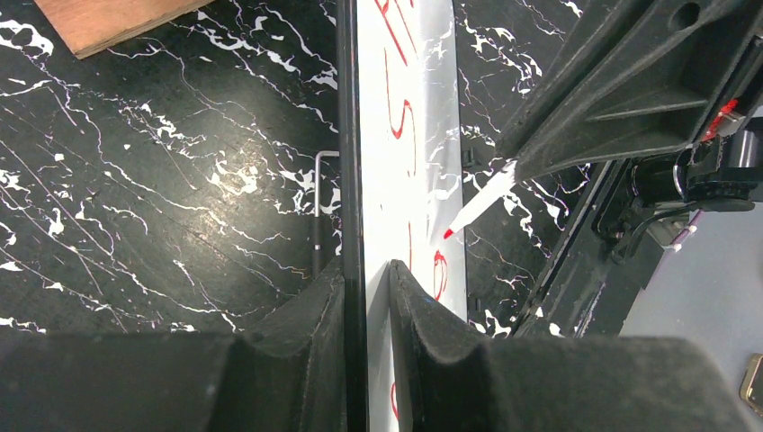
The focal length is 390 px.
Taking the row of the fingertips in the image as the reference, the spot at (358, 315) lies below it.
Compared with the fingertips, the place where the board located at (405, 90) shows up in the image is higher.
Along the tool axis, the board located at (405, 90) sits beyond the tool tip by 8 cm.
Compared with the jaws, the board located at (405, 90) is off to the right.
